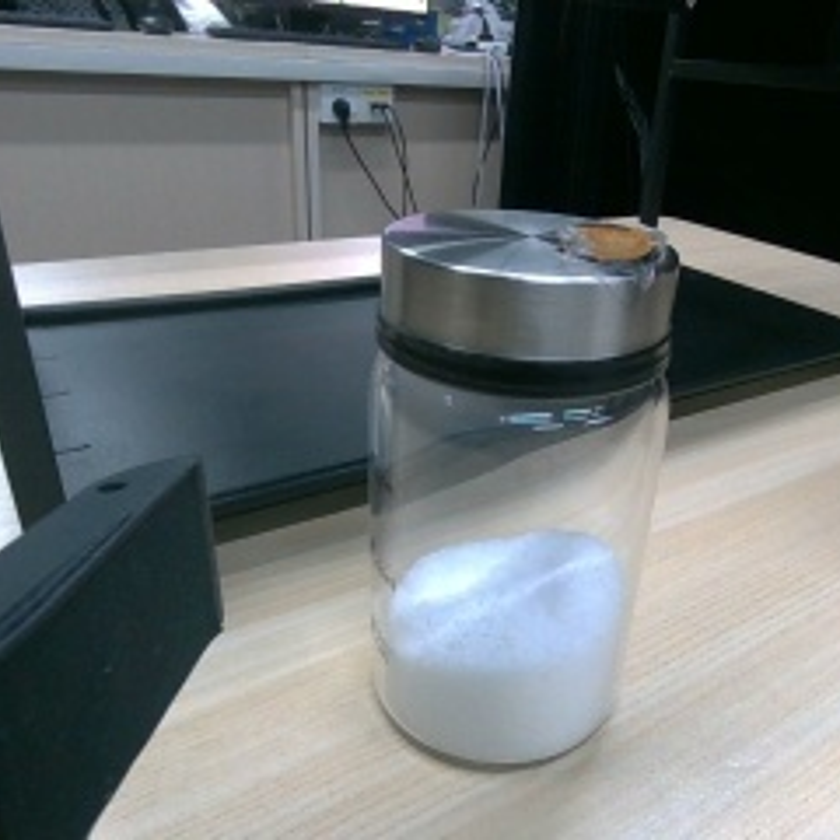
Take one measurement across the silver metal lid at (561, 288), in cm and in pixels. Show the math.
Actual size ≈ 5.1 cm
Endpoints: (383, 274), (669, 298)
Apparent size = √((669 − 383)² + (298 − 274)²) = 287 px
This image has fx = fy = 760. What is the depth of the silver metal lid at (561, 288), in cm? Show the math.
Distance from the camera = focal length × actual size ÷ apparent size = 760 × 5.1 ÷ 287 = 13.5 cm
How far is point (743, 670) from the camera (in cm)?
18.9
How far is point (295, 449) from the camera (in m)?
0.266
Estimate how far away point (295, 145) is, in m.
1.691
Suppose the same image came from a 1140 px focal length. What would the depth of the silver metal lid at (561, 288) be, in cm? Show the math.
Distance from the camera = focal length × actual size ÷ apparent size = 1140 × 5.1 ÷ 287 = 20.3 cm
